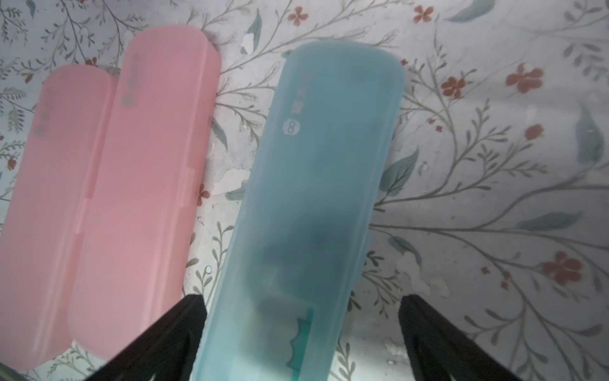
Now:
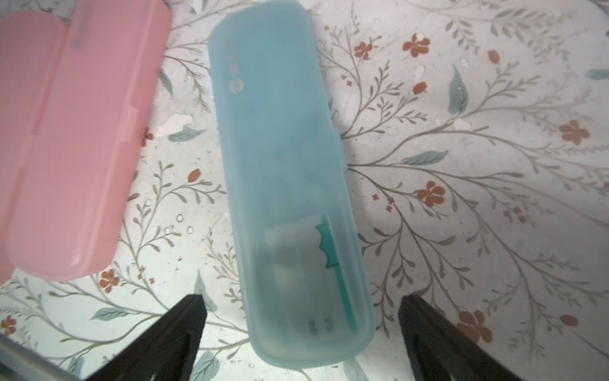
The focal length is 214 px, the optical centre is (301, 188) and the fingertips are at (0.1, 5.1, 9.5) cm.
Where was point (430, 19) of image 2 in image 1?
[541, 44]
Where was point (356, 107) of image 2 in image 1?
[450, 157]
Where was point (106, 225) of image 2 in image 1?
[168, 296]
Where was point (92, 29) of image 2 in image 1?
[142, 81]
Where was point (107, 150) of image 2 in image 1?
[166, 217]
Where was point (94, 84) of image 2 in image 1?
[147, 143]
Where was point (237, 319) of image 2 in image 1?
out of view
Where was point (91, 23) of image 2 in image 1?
[140, 75]
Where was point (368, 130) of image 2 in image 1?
[469, 187]
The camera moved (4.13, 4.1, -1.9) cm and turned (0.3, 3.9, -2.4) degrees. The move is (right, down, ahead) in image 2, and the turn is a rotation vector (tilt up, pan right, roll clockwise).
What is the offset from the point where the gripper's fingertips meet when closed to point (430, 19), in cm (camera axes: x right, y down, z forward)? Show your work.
Match in image 1: (541, 44)
Lens distortion: small
With the camera's turn undone = (541, 44) rotated by (-0.3, -3.9, 2.4) degrees = (515, 65)
Parallax in x = 515 − 430 = 85 px
Pixels from centre = 515 − 301 = 214 px
Depth = (focal length × move right − pixels from centre × move ahead) / parallax = (214 × 4.13 − 214 × (-1.9)) / 85 = (883.82 − (-406.6)) / 85 = 1290.42 / 85 = 15.2 cm
Right of the camera ≈ 9.2 cm
Down from the camera ≈ -11.2 cm
From the fingertips = (right, down, depth) − fingertips = (9.2, -11.2, 15.2) − (0.1, 5.1, 9.5) = (9.1, -16.3, 5.7) cm
Would closing now pinch that exact spot? no
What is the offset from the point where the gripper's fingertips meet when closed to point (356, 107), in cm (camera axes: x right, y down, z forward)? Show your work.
Match in image 1: (450, 157)
Lens distortion: small
With the camera's turn undone = (450, 157) rotated by (-0.3, -3.9, 2.4) degrees = (430, 165)
Parallax in x = 430 − 356 = 74 px
Pixels from centre = 430 − 301 = 129 px
Depth = (focal length × move right − pixels from centre × move ahead) / parallax = (214 × 4.13 − 129 × (-1.9)) / 74 = (883.82 − (-245.1)) / 74 = 1128.92 / 74 = 15.3 cm
Right of the camera ≈ 4.0 cm
Down from the camera ≈ -5.4 cm
From the fingertips = (right, down, depth) − fingertips = (4.0, -5.4, 15.3) − (0.1, 5.1, 9.5) = (3.9, -10.5, 5.8) cm
Would closing now pinch that exact spot? no
